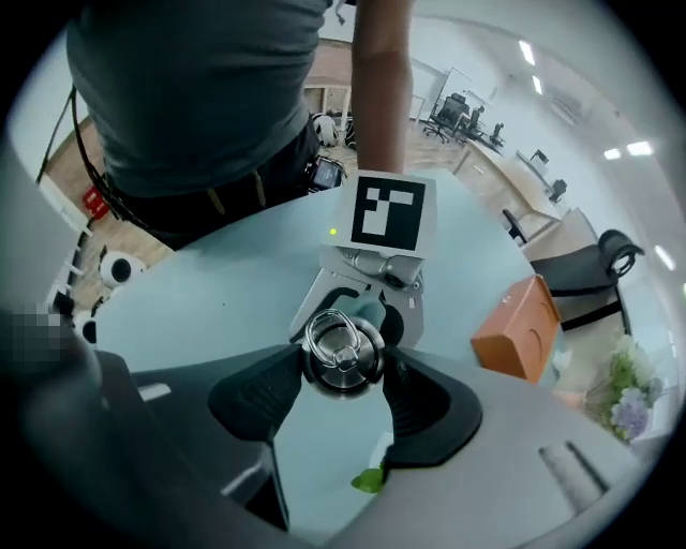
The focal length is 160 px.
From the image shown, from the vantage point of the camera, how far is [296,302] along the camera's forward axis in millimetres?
233

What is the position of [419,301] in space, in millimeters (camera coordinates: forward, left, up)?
(144, -72, -32)

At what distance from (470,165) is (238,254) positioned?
367.6 cm

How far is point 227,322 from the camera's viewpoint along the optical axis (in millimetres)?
206

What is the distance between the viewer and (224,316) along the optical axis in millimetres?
209

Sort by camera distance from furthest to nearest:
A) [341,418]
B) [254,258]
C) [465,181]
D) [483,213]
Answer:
[465,181] → [483,213] → [254,258] → [341,418]

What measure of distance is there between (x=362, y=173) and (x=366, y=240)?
5.3 centimetres

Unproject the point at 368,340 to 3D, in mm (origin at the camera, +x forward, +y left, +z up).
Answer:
(92, -14, -44)

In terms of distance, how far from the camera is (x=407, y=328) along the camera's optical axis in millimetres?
144

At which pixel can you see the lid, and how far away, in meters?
[343, 347], 0.085 meters

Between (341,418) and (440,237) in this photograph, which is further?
(440,237)

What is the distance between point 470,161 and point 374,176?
3.833 m

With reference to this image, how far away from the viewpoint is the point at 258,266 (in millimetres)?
248

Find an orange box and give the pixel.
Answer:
[526, 322]

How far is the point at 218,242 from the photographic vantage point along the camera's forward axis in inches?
10.05

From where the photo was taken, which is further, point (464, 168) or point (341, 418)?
point (464, 168)

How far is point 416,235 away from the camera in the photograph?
0.114 m

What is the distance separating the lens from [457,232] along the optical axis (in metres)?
0.345

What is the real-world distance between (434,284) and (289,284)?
0.255m
